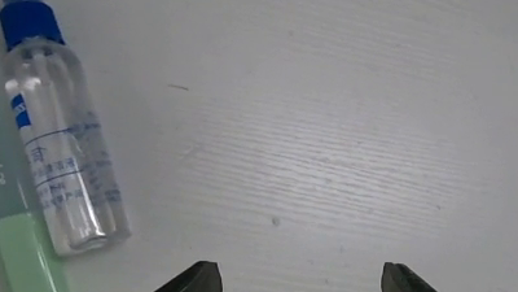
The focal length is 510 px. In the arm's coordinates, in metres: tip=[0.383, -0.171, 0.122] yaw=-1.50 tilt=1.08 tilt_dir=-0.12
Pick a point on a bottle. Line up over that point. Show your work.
Bottle: pixel (58, 122)
Where the gripper would land: (235, 283)
Error right in the picture ≈ -0.079 m
Error up in the picture ≈ 0.064 m
Picture right, in the arm's axes = (cos(yaw), sin(yaw)) = (cos(-1.50), sin(-1.50)) = (0.071, -0.997)
Picture up, in the arm's axes = (-sin(yaw), cos(yaw)) = (0.997, 0.071)
Move = error right × picture right + error up × picture up = -0.079 × (0.071, -0.997) + 0.064 × (0.997, 0.071) = (0.058, 0.083) m
Goal = tip + move = (0.383, -0.171) + (0.058, 0.083) = (0.441, -0.088) m
Distance to move = √(0.058² + 0.083²) = 0.101 m
Lined up before moving (within 0.02 m)? 0.101 ≥ 0.02, so no
